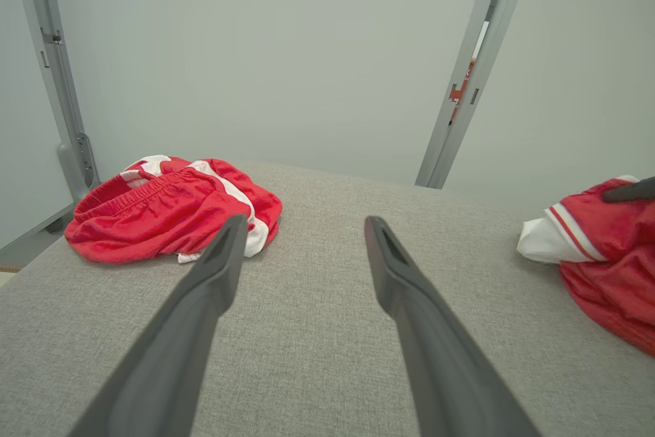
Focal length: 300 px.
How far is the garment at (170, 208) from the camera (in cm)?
30.6
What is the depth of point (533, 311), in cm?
26.1
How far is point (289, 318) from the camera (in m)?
0.236
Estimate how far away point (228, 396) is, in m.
0.188
